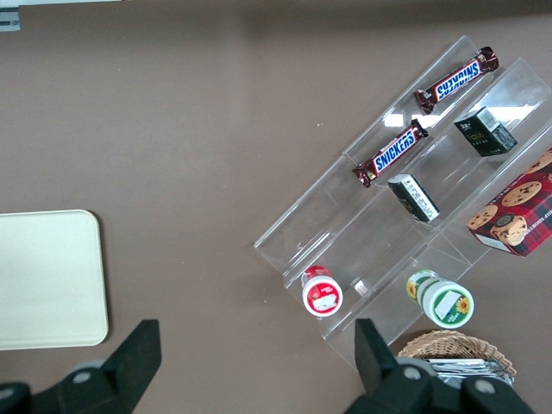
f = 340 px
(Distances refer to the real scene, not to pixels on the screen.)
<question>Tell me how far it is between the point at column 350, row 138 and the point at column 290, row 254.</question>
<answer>approximately 23.8cm</answer>
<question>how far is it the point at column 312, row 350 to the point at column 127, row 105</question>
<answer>approximately 55.9cm</answer>
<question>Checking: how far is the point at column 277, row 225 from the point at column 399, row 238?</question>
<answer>approximately 22.4cm</answer>
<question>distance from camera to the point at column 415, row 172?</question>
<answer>approximately 60.7cm</answer>
